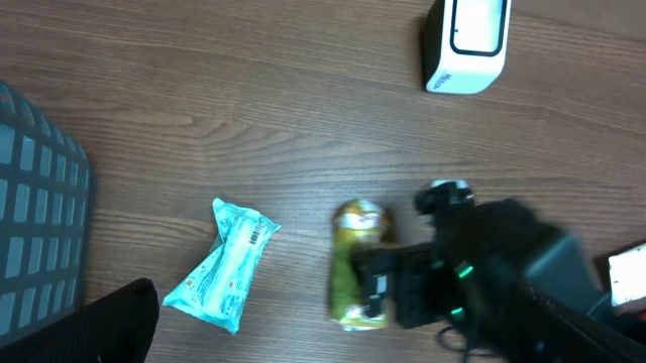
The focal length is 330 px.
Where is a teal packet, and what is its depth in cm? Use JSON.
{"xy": [209, 295], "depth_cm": 33.5}
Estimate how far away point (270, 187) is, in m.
0.399
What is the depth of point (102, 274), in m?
0.352
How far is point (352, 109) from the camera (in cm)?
43.6
